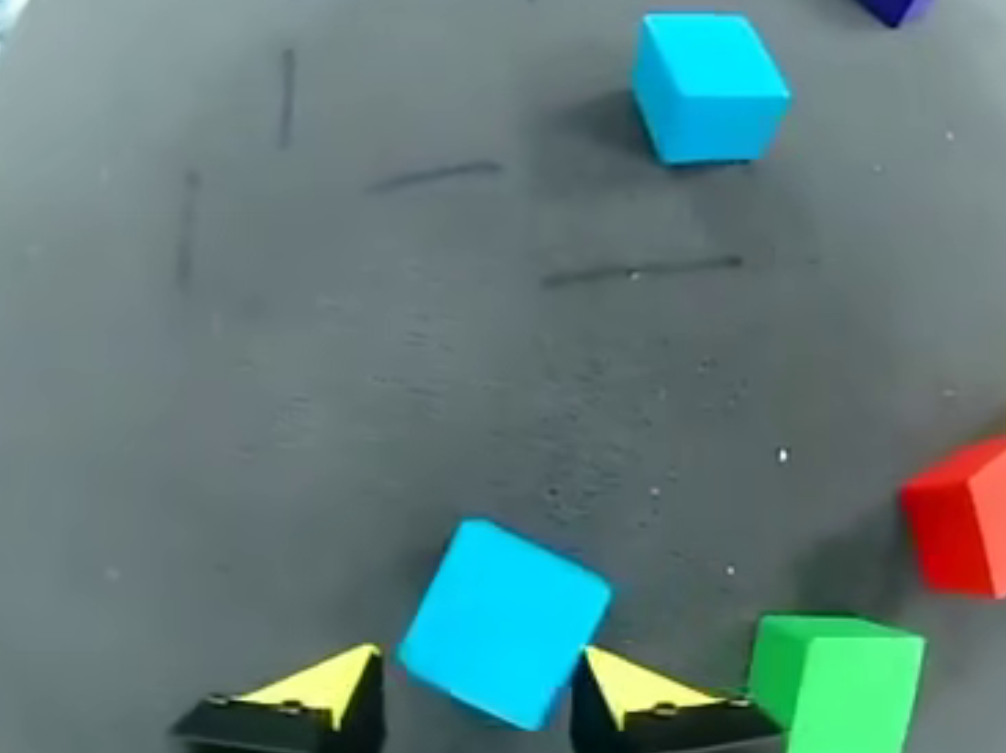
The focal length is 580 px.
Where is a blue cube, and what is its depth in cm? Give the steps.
Position in the image: (509, 614)
Endpoints: (430, 588), (576, 661)
Size in pixels = sqrt((576 - 430)^2 + (661 - 588)^2) = 163 px
True size: about 3.0 cm
Distance from the camera = focal length * true size / size in pixels = 580 * 3.0 / 163 = 10.7 cm
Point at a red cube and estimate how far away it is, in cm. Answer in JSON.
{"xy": [966, 520], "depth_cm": 9.3}
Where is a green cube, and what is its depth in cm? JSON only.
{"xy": [839, 677], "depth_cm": 8.9}
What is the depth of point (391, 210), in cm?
14.5
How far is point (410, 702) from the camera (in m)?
0.13
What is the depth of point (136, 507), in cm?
14.2
